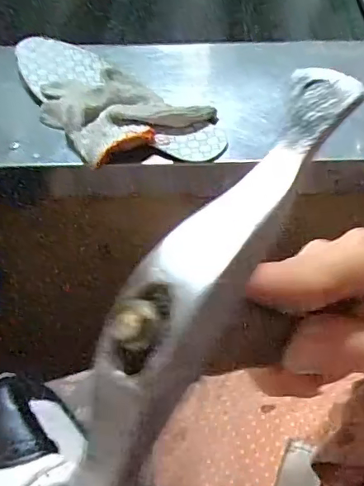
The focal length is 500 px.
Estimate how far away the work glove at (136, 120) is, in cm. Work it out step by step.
Opposite edges: (74, 150), (215, 109)
True size ≈ 14.1 cm
Apparent size = √((215 - 74)² + (150 - 109)²) = 147 px
Distance = focal length × true size / apparent size = 500 × 14.1 / 147 = 48.0 cm
